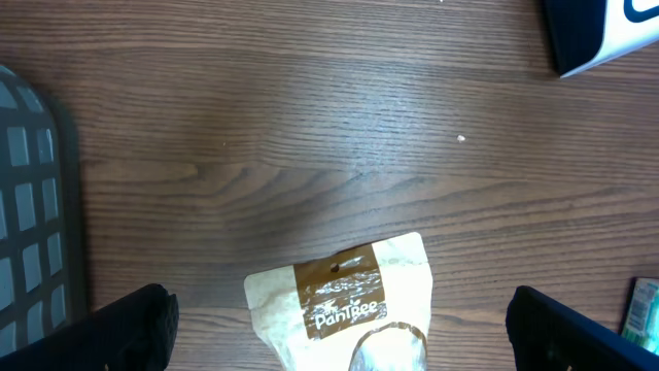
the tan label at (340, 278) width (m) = 0.068
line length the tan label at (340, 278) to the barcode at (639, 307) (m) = 0.276
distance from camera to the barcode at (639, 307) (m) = 0.301
